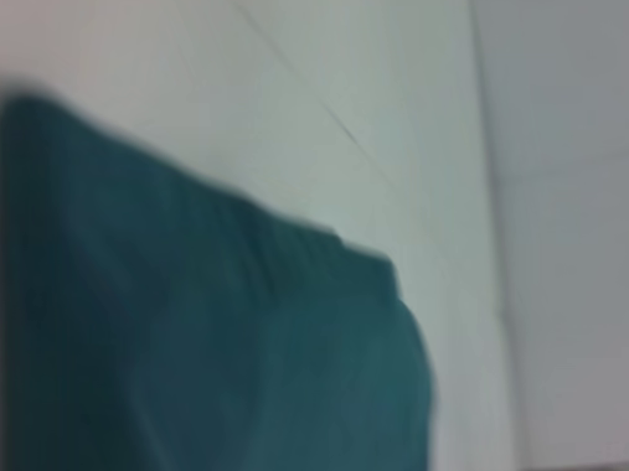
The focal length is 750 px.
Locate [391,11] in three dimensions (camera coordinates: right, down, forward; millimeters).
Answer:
(72, -211, 712)

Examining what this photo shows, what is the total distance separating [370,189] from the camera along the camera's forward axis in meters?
0.550

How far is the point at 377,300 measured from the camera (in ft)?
1.672

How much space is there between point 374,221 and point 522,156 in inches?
21.17

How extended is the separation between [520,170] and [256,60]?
654mm

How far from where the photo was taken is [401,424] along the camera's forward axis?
1.630ft

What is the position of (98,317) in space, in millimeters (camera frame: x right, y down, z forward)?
(-75, 29, 265)

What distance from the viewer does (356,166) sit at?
21.19 inches

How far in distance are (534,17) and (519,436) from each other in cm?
61.6

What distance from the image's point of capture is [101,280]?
0.271 metres

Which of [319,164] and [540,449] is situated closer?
[319,164]

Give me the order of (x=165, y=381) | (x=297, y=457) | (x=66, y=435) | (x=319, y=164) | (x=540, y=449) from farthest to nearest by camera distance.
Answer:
(x=540, y=449) > (x=319, y=164) > (x=297, y=457) > (x=165, y=381) > (x=66, y=435)

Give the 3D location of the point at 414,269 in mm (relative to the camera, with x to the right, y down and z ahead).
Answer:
(79, 27, 597)

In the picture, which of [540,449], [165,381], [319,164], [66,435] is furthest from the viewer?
[540,449]

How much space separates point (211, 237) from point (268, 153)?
0.092m

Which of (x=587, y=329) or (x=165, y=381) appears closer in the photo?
(x=165, y=381)

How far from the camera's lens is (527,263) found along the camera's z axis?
958 millimetres

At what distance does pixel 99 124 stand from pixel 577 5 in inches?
36.55

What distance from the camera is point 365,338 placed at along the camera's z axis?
1.567 ft

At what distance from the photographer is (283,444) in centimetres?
36.1

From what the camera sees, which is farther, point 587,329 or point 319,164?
point 587,329

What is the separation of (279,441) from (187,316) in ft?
0.283

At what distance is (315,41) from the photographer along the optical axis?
0.526 m
